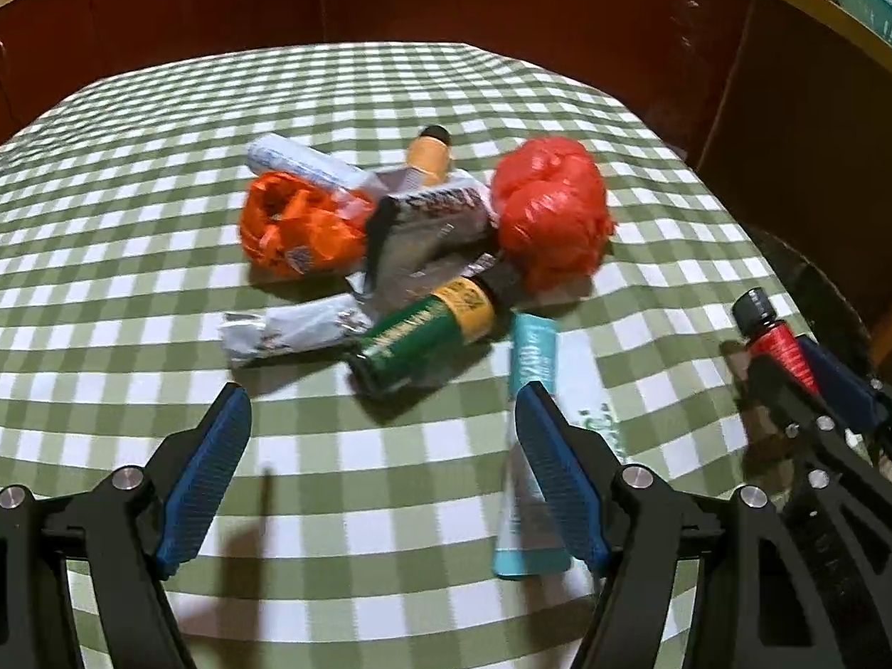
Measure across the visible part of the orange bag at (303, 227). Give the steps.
True span ≈ 3.9 cm
Edges: (289, 277), (316, 187)
Span in pixels = sqrt((316 - 289)^2 + (277 - 187)^2) = 94 px
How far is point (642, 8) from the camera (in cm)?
114.9
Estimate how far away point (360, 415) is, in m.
0.146
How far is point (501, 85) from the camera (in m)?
0.328
